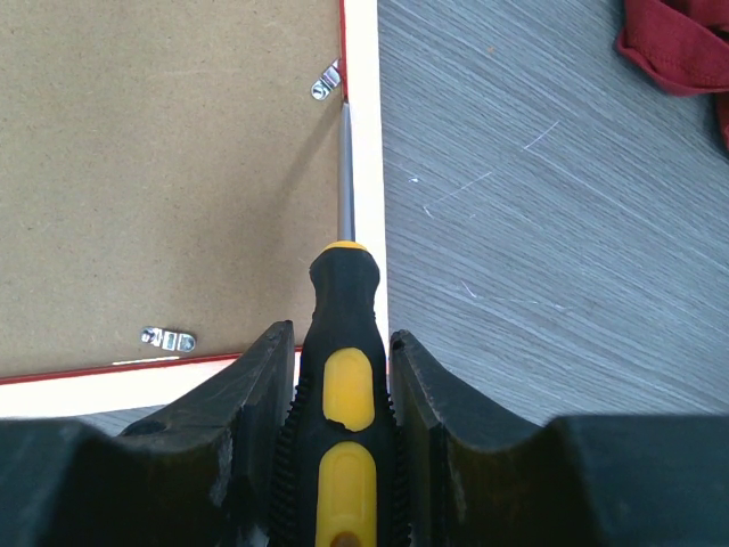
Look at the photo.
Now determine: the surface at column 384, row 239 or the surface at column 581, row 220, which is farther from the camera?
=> surface at column 581, row 220
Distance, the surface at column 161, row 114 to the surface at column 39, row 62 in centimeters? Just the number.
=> 4.8
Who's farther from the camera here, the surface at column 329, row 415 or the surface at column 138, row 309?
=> surface at column 138, row 309
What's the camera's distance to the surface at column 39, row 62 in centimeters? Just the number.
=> 18.9
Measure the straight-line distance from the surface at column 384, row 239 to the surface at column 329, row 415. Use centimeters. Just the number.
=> 14.3
